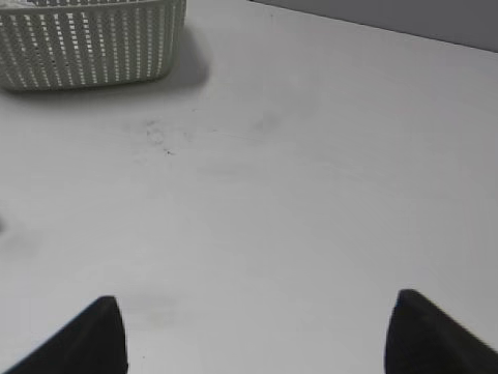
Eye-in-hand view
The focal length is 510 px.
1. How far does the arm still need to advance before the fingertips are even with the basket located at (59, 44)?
Roughly 372 mm
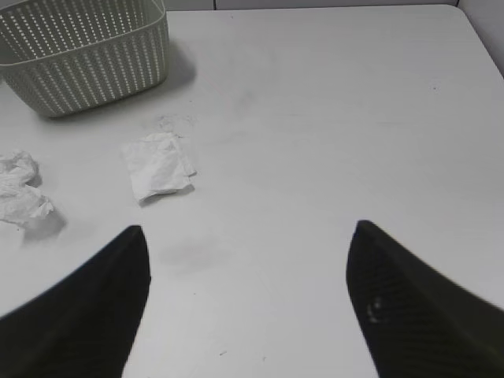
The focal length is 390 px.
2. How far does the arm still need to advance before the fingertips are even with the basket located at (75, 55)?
Roughly 346 mm
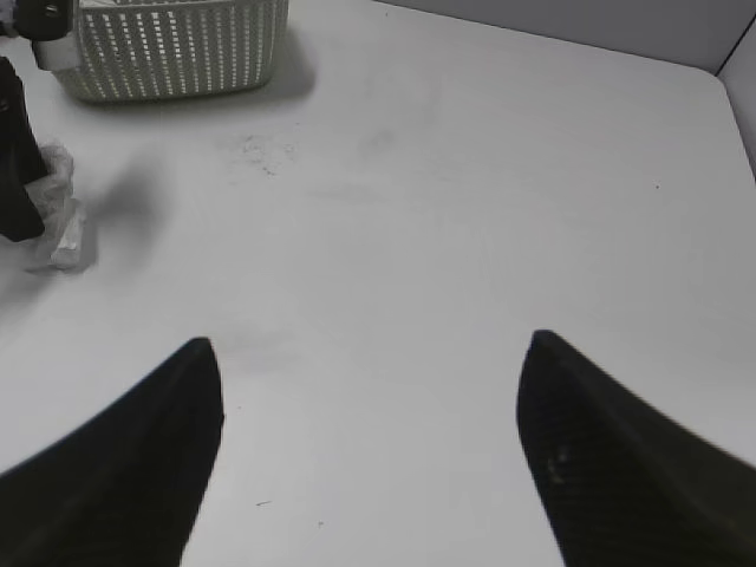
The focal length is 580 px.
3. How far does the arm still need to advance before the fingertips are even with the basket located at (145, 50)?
Roughly 372 mm
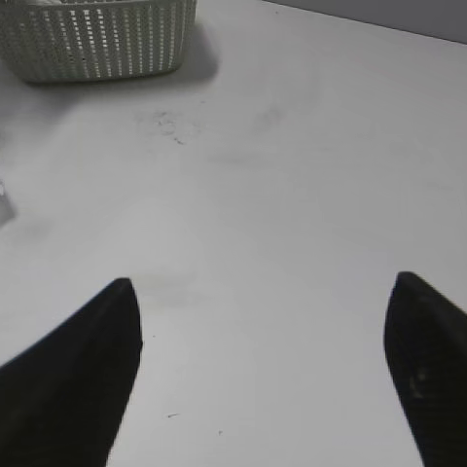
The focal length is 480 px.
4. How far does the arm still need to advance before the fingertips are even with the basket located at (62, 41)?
Roughly 370 mm
